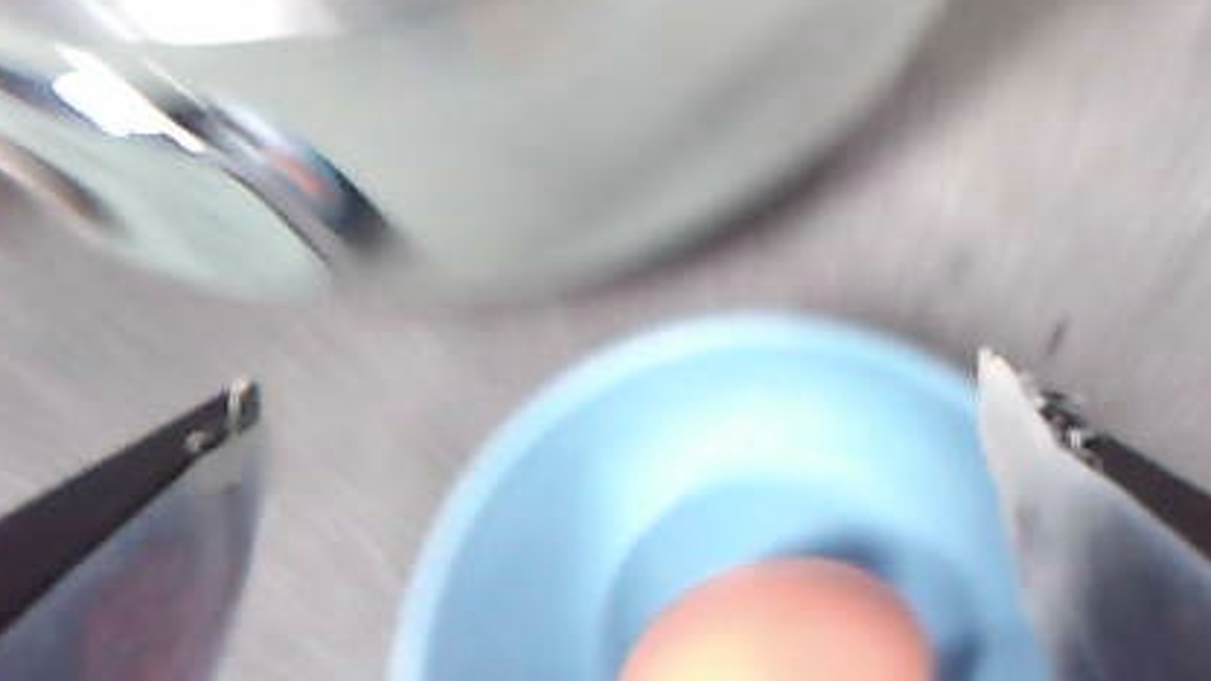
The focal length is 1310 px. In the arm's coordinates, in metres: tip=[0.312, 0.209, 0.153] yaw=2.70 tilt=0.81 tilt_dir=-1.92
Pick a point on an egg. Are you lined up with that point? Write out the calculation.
Egg: pixel (775, 670)
Spot straight below the gripper: (695, 579)
Error right in the picture ≈ 0.014 m
Error up in the picture ≈ -0.016 m
Picture right, in the arm's axes = (cos(yaw), sin(yaw)) = (cos(2.70), sin(2.70)) = (-0.904, 0.427)
Picture up, in the arm's axes = (-sin(yaw), cos(yaw)) = (-0.427, -0.904)
Move = error right × picture right + error up × picture up = 0.014 × (-0.904, 0.427) + (-0.016) × (-0.427, -0.904) = (-0.006, 0.020) m
New position = tip + move = (0.312, 0.209) + (-0.006, 0.020) = (0.306, 0.229) m
Length of the move = √((-0.006)² + 0.020²) = 0.021 m
Lined up (within 0.02 m)? 0.021 ≥ 0.02, so no
